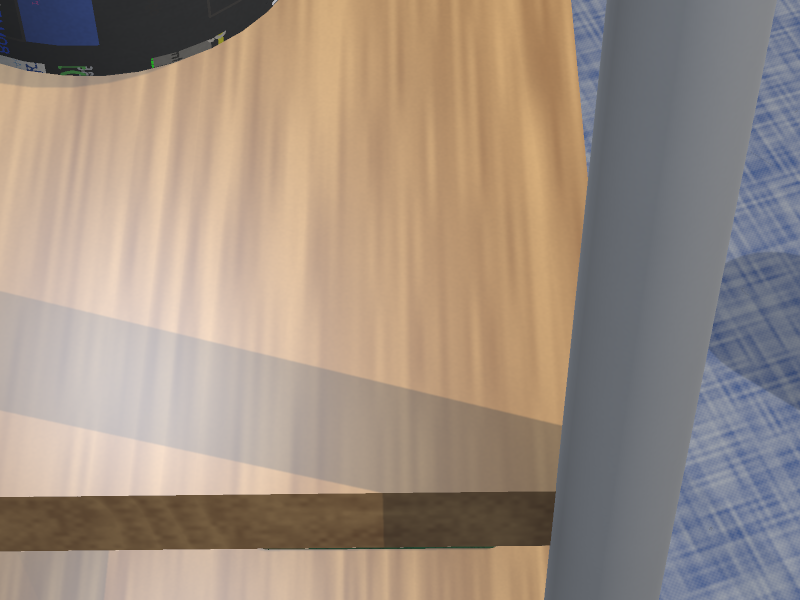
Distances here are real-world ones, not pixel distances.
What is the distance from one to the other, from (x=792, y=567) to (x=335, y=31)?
0.458 metres

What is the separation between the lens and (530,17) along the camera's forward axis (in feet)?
1.296

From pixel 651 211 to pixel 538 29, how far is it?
0.482ft

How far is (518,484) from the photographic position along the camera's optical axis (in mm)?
323

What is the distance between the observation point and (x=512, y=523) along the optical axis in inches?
13.01

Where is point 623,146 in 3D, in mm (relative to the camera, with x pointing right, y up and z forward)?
(29, 20, 247)

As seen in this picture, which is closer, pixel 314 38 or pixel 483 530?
pixel 483 530

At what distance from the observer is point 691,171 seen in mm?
246

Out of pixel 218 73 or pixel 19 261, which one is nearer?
pixel 19 261

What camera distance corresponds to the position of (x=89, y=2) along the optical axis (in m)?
0.362

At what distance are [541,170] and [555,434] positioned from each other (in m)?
0.061

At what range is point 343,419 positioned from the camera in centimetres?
33.2

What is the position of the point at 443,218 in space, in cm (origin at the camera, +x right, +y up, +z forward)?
(0.8, 1.5, 36.1)

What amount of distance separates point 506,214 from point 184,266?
0.200 ft

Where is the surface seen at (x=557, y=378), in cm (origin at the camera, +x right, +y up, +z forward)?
(2.8, -1.4, 33.7)

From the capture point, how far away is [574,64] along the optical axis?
386 millimetres

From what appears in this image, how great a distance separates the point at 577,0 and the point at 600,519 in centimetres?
71.3

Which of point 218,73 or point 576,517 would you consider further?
point 218,73

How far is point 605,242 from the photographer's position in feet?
0.861

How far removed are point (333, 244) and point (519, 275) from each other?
0.035m

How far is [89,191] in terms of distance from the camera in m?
0.366

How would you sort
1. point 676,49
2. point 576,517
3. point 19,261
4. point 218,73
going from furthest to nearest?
point 218,73 > point 19,261 > point 576,517 > point 676,49

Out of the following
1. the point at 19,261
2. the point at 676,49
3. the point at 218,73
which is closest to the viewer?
the point at 676,49
